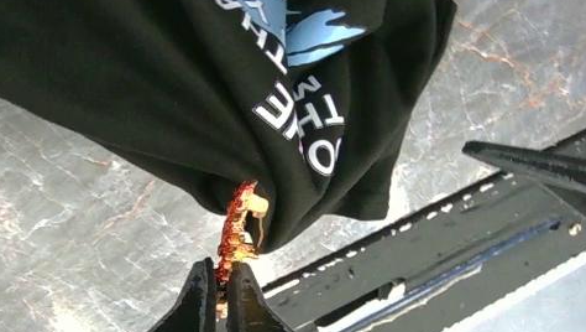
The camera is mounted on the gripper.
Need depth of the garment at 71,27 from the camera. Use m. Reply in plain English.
From the look of it, the garment at 71,27 is 0.160 m from the camera.
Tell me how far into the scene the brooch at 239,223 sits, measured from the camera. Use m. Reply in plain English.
The picture puts the brooch at 239,223 at a depth of 0.142 m.
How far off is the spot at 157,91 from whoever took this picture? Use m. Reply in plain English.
The spot at 157,91 sits 0.158 m from the camera.
